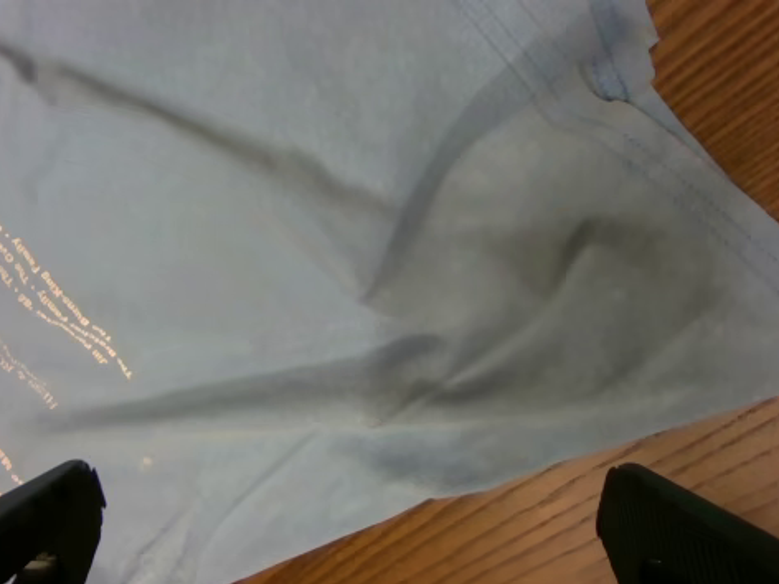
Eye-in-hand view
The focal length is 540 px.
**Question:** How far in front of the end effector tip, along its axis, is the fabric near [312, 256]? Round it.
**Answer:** About 15 centimetres

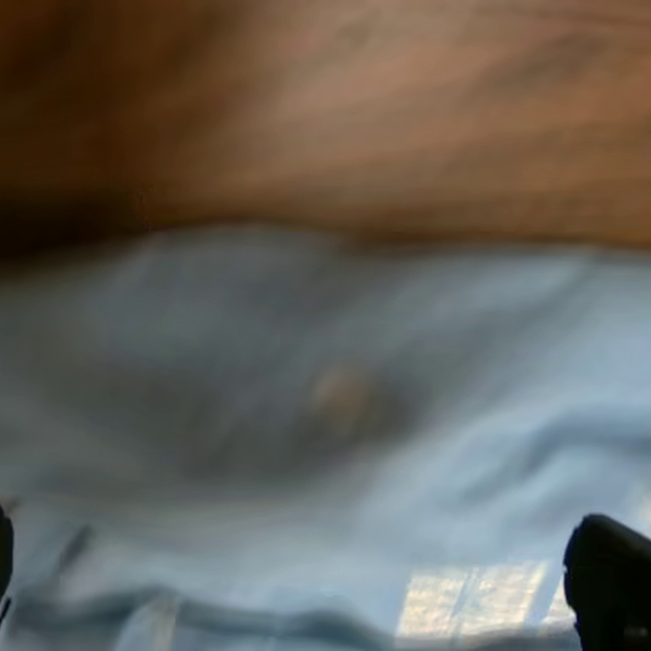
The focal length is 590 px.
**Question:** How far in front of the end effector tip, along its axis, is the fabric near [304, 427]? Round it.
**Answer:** About 7 centimetres

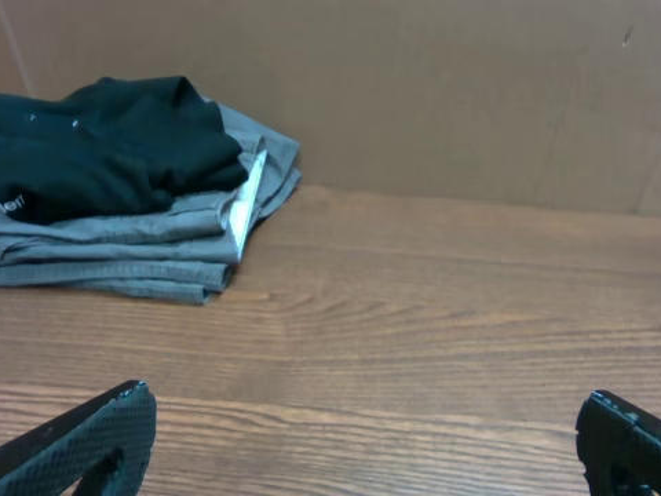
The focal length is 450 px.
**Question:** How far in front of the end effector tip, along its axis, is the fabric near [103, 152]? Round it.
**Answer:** About 32 centimetres

